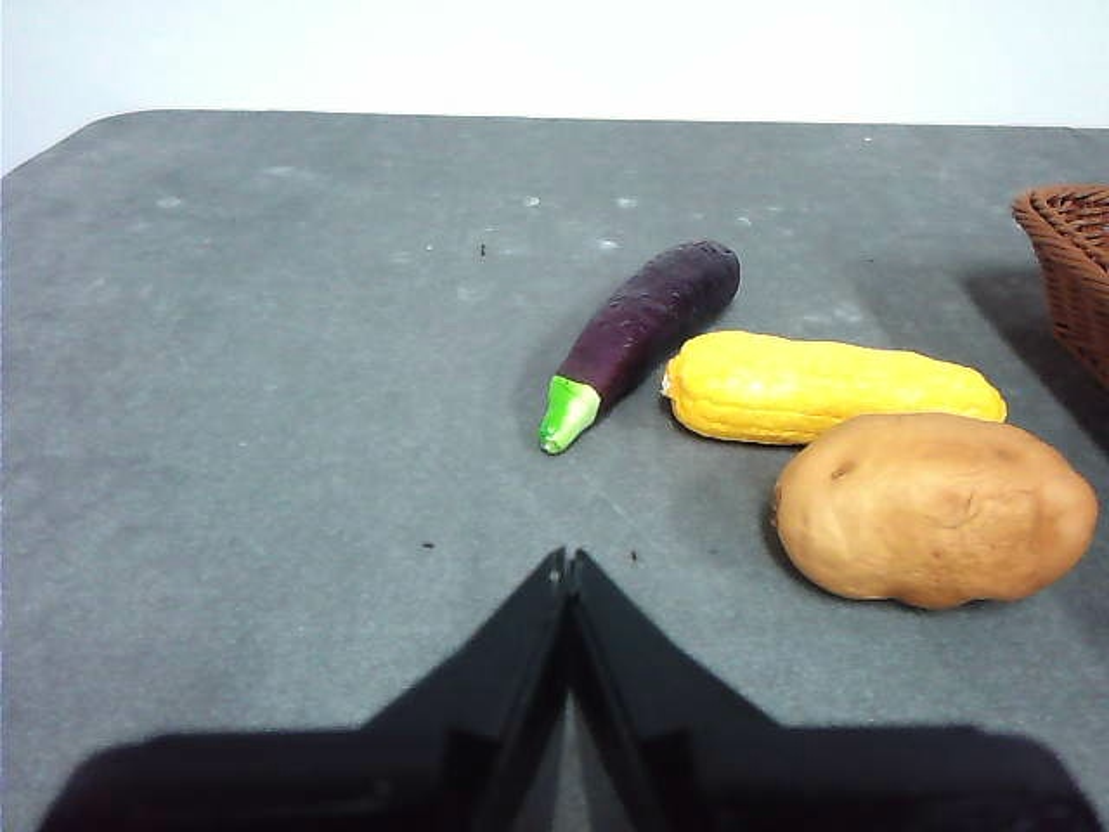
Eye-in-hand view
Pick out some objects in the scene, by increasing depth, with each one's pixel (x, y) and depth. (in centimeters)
- brown potato: [931, 510]; 22.9 cm
- yellow corn cob: [725, 385]; 30.5 cm
- brown wicker basket: [1066, 226]; 35.6 cm
- purple eggplant: [681, 288]; 36.6 cm

